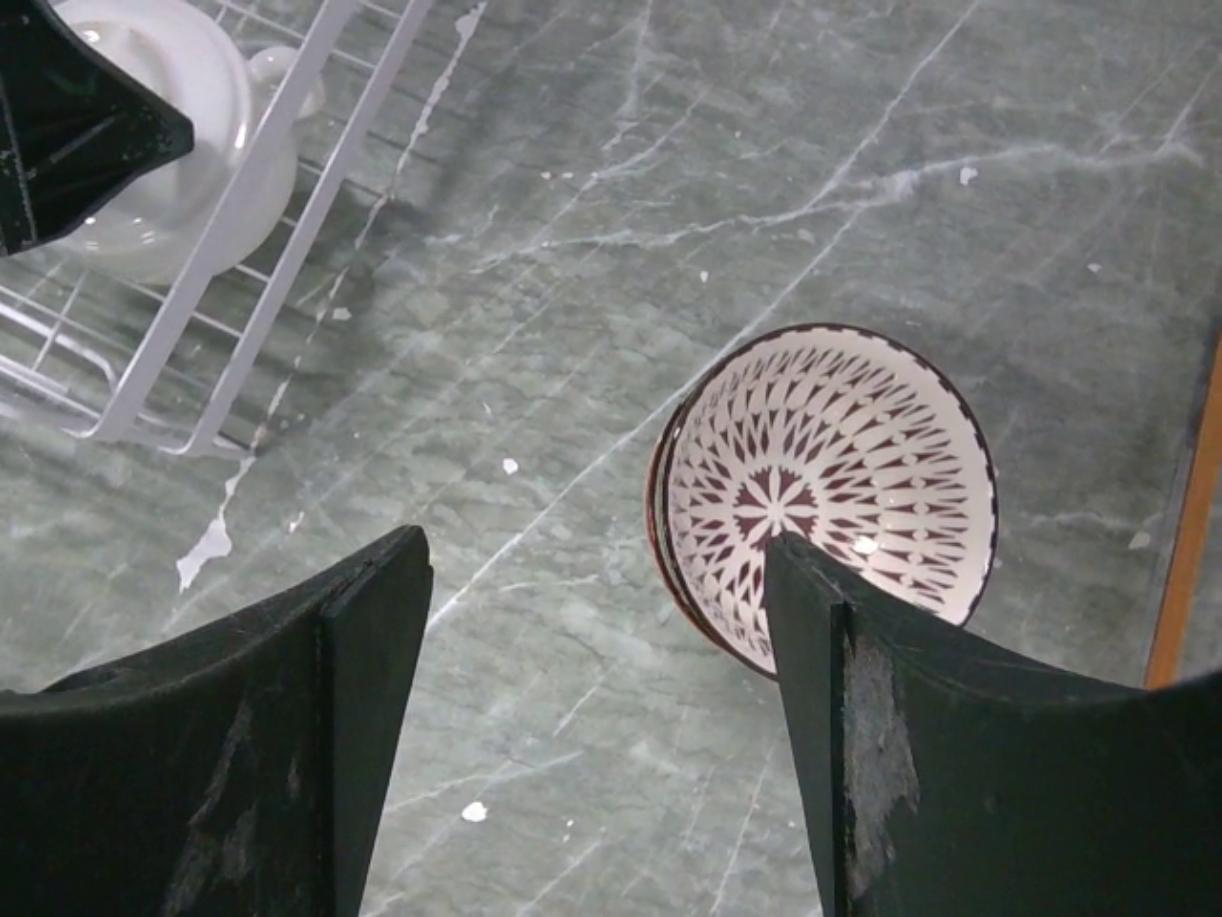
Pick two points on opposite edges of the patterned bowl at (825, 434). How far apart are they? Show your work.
True span: about 11.6 cm
Opposite edges: (649, 537), (984, 445)
Span in pixels = sqrt((984 - 649)^2 + (537 - 445)^2) = 347 px
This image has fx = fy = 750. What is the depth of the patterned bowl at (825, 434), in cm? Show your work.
Depth = focal length * true span / span in pixels = 750 * 11.6 / 347 = 25.1 cm
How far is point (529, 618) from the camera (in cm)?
35.1
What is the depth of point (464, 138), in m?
0.375
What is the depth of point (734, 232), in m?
0.369
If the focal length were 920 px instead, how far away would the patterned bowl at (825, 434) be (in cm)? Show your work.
Depth = focal length * true span / span in pixels = 920 * 11.6 / 347 = 30.8 cm
